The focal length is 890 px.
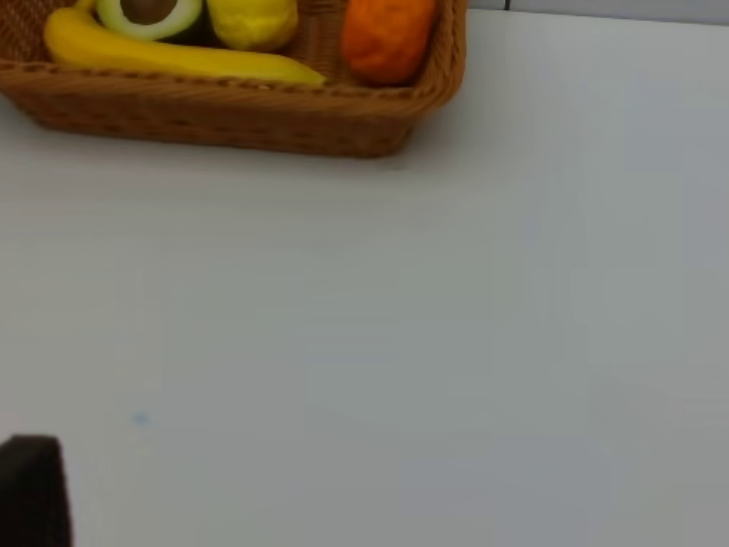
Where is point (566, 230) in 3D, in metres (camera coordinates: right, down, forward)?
(0.119, -0.025, 0.520)

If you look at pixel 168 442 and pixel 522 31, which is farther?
pixel 522 31

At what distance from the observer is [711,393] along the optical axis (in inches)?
17.55

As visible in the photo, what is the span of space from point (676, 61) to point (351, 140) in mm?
262

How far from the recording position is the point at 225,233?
0.51 meters

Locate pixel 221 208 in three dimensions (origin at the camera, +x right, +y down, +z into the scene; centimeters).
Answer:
(-8.4, -3.8, 52.7)

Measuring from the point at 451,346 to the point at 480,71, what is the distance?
24.3cm

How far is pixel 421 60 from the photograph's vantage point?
1.814 ft

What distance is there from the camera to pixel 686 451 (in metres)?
0.42

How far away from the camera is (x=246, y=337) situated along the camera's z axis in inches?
18.32

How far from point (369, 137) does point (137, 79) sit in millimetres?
135

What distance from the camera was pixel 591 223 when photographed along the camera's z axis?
0.52 m

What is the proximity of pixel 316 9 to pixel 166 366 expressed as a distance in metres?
0.30

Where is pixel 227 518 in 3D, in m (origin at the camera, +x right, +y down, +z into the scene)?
(-0.060, 0.107, 0.399)

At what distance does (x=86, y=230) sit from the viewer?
1.685 ft

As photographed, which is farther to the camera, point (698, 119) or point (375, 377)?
point (698, 119)

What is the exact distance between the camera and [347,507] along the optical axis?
40.3 centimetres

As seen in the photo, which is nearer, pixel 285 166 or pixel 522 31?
pixel 285 166

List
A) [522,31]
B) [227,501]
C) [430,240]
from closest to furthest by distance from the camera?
1. [227,501]
2. [430,240]
3. [522,31]

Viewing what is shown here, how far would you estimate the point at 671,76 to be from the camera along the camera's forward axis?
623 millimetres

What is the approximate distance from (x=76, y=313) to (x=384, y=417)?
0.17m

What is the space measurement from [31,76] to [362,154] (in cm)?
19.1

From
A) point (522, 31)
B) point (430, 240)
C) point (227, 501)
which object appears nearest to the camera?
point (227, 501)
